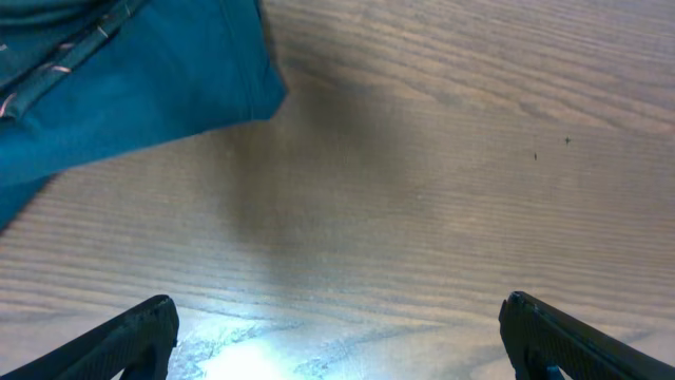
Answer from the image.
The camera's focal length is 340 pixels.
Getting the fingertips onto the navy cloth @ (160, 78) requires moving 10 centimeters to the left, 4 centimeters up and 13 centimeters forward.
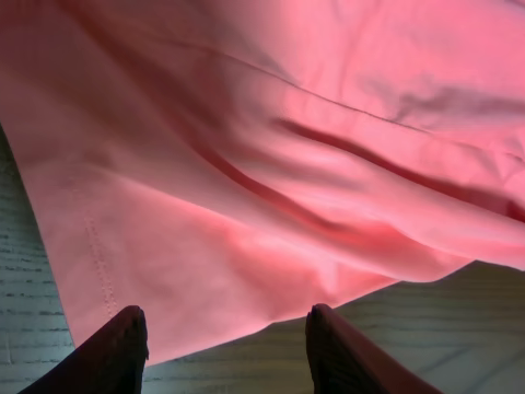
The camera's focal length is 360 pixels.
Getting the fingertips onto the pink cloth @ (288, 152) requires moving 3 centimeters to the right, 2 centimeters up and 9 centimeters forward.
